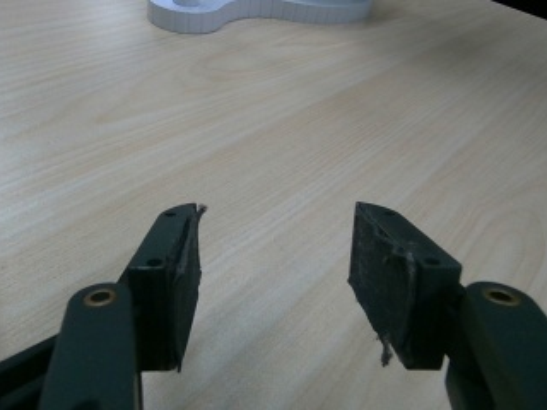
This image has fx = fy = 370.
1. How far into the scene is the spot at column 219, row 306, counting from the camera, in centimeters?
12.8 cm
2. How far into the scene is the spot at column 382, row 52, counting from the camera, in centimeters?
31.1 cm
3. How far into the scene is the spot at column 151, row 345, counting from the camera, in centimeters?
7.0 cm
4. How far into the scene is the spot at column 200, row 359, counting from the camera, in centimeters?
11.5 cm
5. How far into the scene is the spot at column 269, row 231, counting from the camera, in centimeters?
15.6 cm
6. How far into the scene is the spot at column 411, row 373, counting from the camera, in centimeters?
12.6 cm
